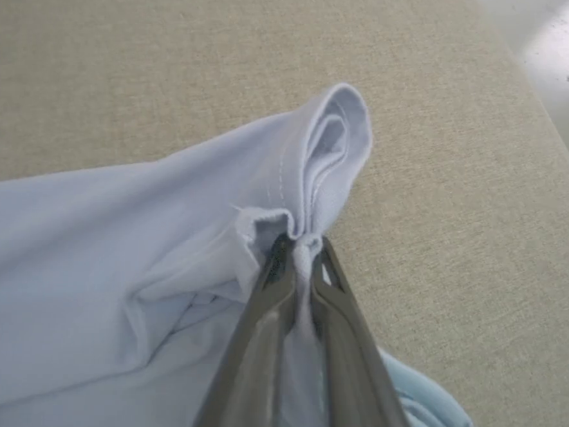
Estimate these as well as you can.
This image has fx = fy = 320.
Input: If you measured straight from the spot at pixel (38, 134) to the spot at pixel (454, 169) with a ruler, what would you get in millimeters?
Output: 237 mm
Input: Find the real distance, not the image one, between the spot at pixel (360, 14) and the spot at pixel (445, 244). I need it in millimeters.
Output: 180 mm
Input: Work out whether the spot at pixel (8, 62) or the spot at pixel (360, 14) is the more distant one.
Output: the spot at pixel (360, 14)
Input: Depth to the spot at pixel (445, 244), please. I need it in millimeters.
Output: 181 mm
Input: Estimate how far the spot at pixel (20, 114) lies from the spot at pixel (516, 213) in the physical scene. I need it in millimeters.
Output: 290 mm
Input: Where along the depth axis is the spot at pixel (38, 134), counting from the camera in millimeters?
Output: 164 mm
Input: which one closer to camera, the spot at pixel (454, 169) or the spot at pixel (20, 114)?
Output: the spot at pixel (20, 114)
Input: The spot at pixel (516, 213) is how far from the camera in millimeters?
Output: 191 mm
